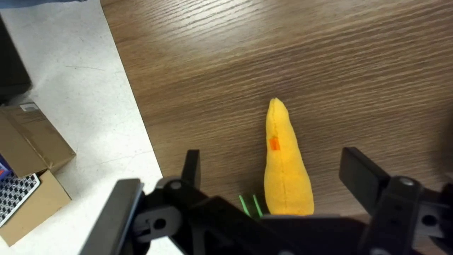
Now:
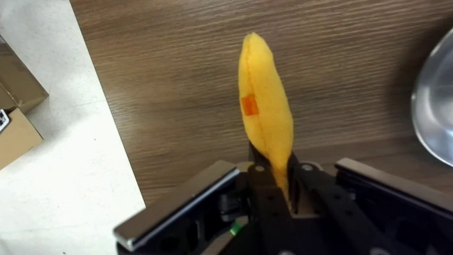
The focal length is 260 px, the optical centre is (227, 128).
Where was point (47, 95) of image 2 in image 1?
[74, 154]
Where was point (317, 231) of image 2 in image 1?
on the gripper
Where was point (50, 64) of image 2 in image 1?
[78, 125]
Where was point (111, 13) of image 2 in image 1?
[170, 104]
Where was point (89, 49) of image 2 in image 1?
[149, 135]
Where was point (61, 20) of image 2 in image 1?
[90, 86]
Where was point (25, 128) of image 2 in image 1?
[54, 189]
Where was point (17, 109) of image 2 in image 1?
[48, 171]
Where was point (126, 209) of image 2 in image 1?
out of view
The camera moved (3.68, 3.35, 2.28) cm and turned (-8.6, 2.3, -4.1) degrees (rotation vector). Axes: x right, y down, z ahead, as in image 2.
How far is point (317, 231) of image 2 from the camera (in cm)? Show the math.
Match in image 1: it moves with the camera, so can't triangulate
Depth by eye ≈ 8.7 cm
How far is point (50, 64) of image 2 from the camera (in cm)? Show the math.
Match in image 1: (78, 125)
Lens distortion: small
Corrected for the turn = (78, 125) rotated by (8.6, -2.3, 4.1) degrees = (63, 74)
Shift in x = 63 - 50 = 13 px
Pixels from centre = 63 - 227 = -164 px
Depth = (focal length · move right - pixels from centre · move ahead) / shift = (260 · 3.68 - (-164) · 2.28) / 13 = (956.8 - (-373.92)) / 13 = 1330.72 / 13 = 102.4 cm
